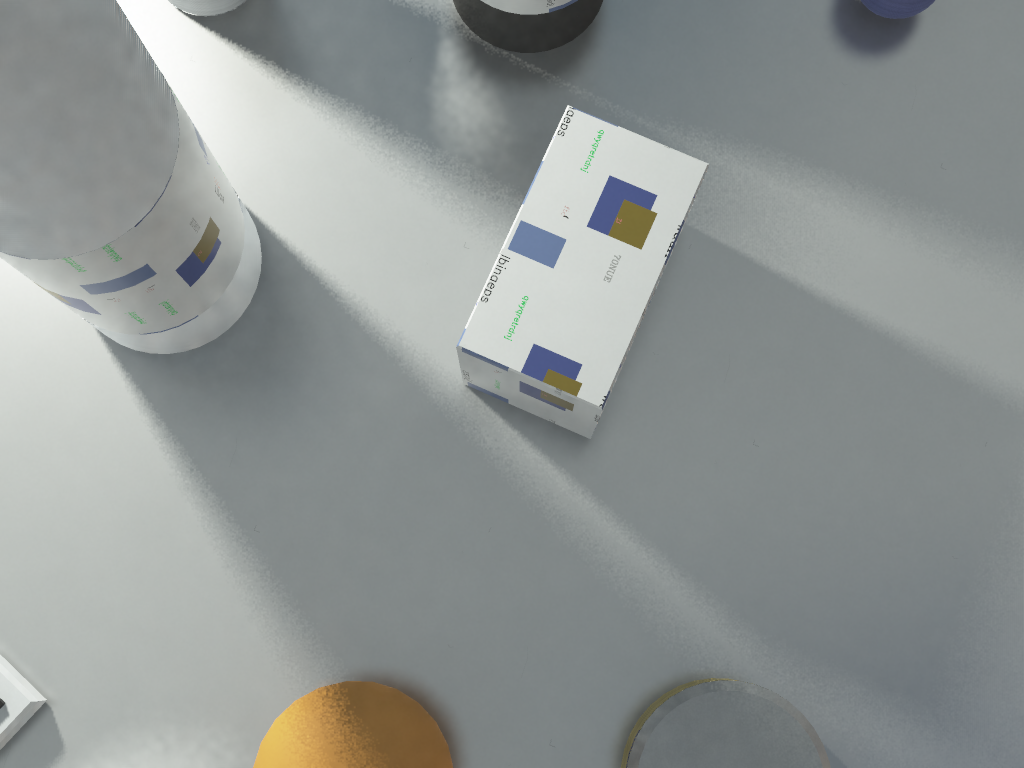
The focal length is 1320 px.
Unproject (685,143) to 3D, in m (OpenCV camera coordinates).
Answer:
(0.082, -0.114, 0.625)

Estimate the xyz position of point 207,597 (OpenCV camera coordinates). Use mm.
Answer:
(-135, 95, 586)

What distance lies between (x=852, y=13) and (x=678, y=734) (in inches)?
13.77

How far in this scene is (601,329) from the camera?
526mm

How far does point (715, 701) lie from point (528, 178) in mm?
252

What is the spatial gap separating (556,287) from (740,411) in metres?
0.123

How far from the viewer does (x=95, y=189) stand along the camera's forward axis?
0.416 metres

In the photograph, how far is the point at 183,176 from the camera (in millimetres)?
473

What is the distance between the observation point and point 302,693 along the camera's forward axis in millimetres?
578

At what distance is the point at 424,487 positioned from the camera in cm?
59.5

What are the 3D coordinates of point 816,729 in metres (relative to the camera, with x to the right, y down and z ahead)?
(0.132, 0.150, 0.575)

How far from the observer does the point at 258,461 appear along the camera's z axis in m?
0.597

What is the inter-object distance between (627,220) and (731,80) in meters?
0.137

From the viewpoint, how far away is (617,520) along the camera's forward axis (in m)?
0.592

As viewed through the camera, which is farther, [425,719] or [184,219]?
[425,719]

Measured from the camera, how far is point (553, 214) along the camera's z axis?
0.535m

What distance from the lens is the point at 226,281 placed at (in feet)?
1.856

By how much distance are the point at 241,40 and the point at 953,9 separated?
13.52 inches

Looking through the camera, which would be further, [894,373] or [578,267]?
[894,373]

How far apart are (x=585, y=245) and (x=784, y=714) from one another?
208 mm

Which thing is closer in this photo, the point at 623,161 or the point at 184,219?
the point at 184,219

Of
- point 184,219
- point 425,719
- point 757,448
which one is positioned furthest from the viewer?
point 757,448

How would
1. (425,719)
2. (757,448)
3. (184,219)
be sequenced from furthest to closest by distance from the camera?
1. (757,448)
2. (425,719)
3. (184,219)
